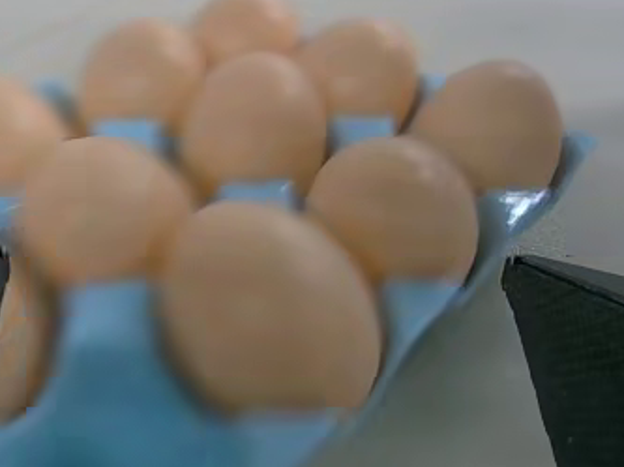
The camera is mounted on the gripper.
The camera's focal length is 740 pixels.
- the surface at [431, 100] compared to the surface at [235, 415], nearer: The surface at [235, 415]
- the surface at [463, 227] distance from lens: 167 mm
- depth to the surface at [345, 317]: 139 mm
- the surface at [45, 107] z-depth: 200 mm
